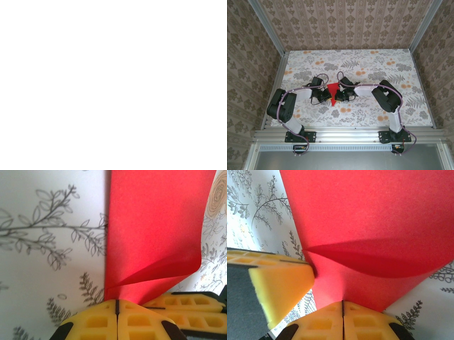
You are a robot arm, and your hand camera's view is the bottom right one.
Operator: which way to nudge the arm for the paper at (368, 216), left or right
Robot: Should be right.
